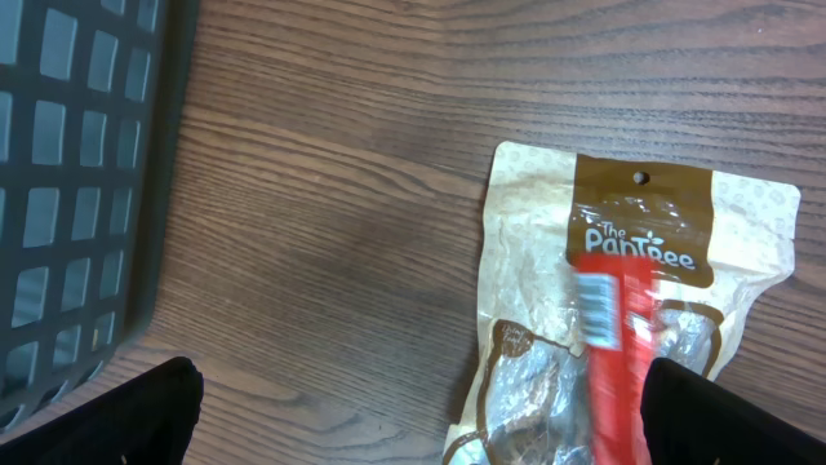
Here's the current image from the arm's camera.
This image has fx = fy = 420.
Input: With pixel x growing to the right, is the tan pouch at (701,218)'s x-coordinate smaller or larger than the gripper's in the camera image?
Output: larger
Input: If the dark grid basket at (93,52) must leave the photo by the nearest side, which way does it travel, left or right?
Output: left
